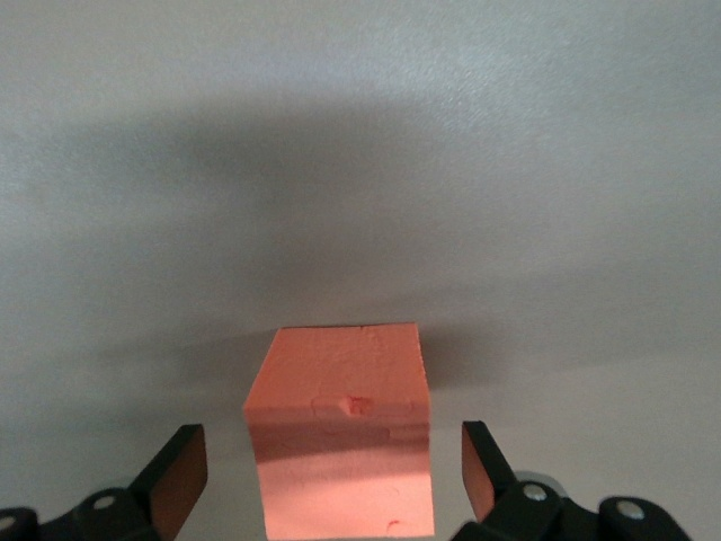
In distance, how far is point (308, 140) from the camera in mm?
165

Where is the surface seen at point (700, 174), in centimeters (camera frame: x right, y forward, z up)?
(13.1, 16.8, 3.8)

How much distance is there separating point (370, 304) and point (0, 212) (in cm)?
15.4

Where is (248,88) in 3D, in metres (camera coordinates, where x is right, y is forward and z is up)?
(-0.042, 0.159, 0.067)

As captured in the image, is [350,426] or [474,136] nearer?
[350,426]

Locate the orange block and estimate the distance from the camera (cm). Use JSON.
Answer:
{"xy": [344, 441], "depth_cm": 14.0}

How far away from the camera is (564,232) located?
0.175 m

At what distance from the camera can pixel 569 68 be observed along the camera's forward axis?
156 mm

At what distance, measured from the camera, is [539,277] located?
18.2cm

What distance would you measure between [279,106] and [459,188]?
0.245 feet

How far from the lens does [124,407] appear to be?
0.204 meters

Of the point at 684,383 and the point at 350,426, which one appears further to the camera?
the point at 684,383

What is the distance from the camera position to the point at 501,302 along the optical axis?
18.5cm

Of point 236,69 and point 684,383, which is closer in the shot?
point 236,69

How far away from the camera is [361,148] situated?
0.166m

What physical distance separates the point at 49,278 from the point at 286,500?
136 mm

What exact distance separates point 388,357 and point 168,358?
0.102 meters

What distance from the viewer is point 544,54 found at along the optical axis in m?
0.155
